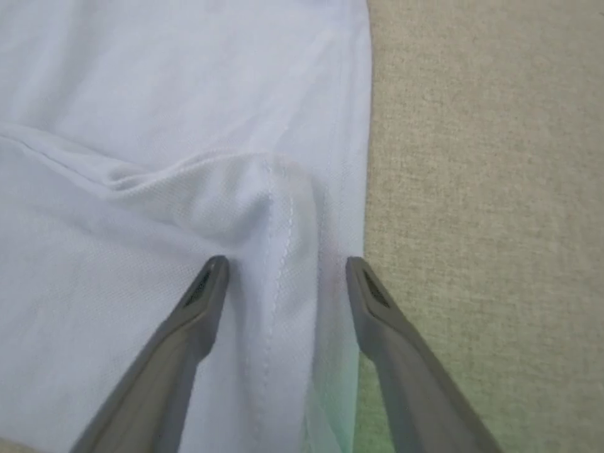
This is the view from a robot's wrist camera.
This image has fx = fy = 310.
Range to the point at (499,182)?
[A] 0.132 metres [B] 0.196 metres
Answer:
[A] 0.132 metres
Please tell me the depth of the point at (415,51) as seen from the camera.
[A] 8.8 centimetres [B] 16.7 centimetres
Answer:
[B] 16.7 centimetres
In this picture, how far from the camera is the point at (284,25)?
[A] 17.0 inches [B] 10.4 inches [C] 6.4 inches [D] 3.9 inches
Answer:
[C] 6.4 inches
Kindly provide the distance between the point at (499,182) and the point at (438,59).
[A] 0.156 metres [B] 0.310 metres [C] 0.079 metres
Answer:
[C] 0.079 metres
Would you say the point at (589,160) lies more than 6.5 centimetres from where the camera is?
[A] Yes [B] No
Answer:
[A] Yes
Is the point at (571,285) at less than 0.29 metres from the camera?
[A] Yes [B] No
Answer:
[A] Yes
